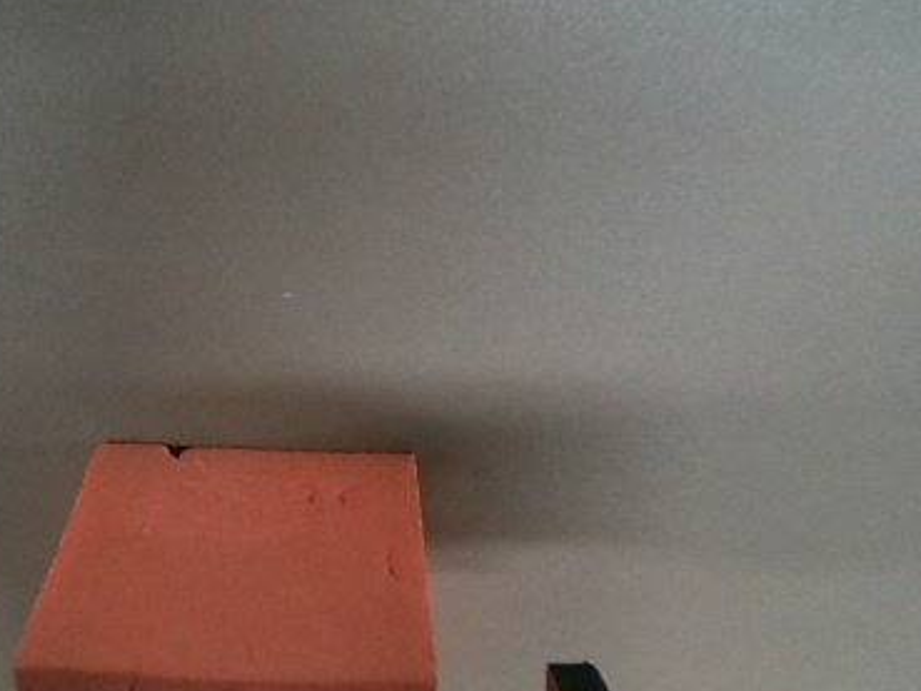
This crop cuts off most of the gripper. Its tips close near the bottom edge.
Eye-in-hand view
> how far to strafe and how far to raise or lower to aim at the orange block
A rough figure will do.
Left by 1 centimeter, up by 1 centimeter
